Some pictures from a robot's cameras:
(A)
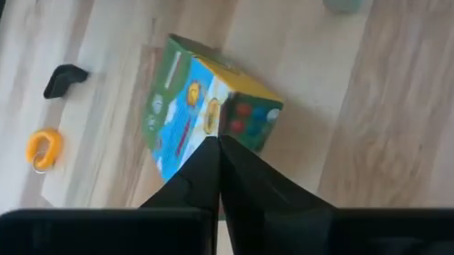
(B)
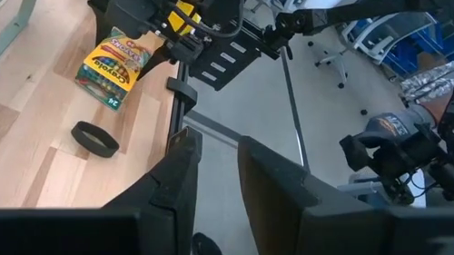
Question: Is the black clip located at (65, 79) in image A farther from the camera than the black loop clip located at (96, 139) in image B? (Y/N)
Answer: N.

